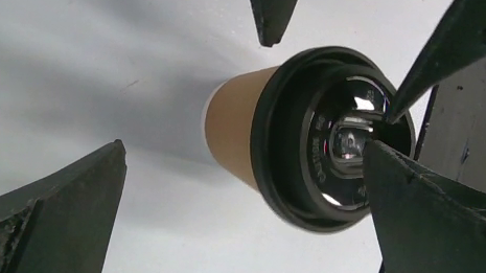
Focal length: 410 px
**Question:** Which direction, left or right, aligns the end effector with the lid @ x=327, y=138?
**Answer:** right

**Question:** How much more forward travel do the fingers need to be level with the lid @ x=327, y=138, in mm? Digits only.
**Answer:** 21

